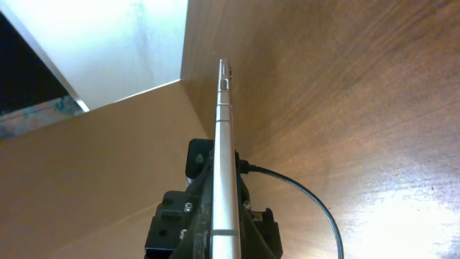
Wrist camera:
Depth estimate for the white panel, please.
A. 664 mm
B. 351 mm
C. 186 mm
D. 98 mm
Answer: A.
